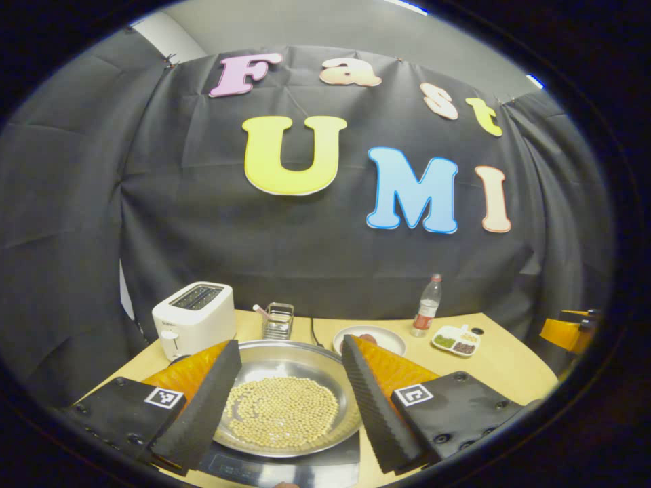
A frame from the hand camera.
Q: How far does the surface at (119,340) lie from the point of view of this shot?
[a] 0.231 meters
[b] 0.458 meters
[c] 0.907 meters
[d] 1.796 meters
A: b
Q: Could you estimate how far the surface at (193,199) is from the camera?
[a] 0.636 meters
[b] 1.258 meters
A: a
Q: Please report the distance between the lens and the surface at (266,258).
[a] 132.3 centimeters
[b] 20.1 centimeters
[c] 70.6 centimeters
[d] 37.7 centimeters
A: c
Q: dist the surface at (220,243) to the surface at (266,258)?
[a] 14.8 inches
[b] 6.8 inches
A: b
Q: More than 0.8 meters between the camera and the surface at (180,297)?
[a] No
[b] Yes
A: a
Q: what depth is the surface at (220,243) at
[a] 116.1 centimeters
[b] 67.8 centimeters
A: b
